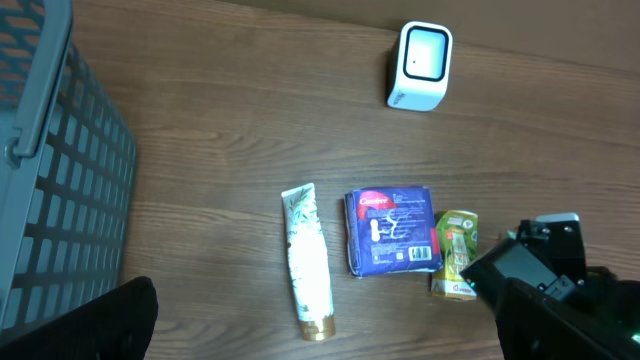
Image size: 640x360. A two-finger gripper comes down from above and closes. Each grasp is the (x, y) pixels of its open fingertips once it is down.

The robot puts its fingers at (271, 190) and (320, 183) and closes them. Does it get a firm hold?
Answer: No

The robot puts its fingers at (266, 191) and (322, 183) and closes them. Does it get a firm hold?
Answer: No

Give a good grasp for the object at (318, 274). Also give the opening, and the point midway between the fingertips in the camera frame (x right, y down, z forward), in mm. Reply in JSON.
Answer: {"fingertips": [[280, 264], [331, 256]], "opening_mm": 74, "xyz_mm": [-23, 115, 471]}

